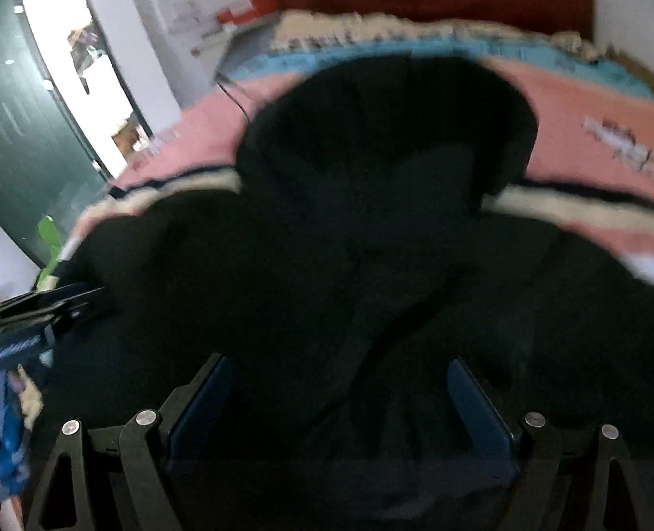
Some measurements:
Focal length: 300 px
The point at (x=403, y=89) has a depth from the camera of 0.303 m.
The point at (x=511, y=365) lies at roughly 0.149 m from the camera.
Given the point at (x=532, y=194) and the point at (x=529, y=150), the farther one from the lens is the point at (x=532, y=194).
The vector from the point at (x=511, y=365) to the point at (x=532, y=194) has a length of 0.232 m.
